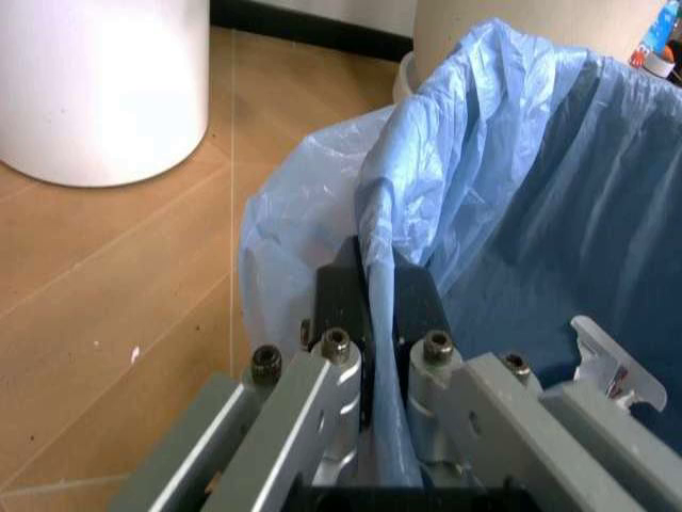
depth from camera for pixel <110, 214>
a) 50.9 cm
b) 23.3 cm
a
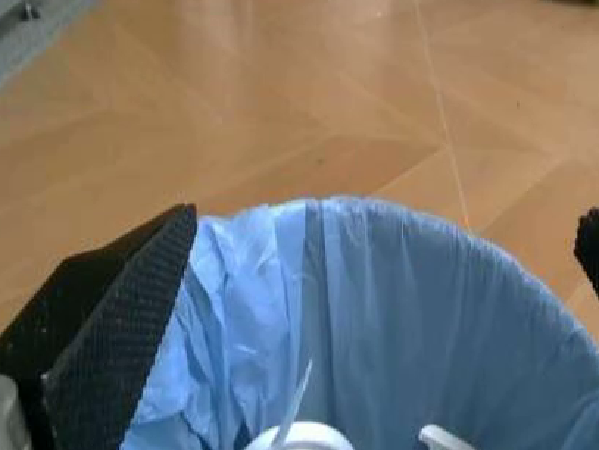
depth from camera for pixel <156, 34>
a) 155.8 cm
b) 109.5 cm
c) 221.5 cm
b
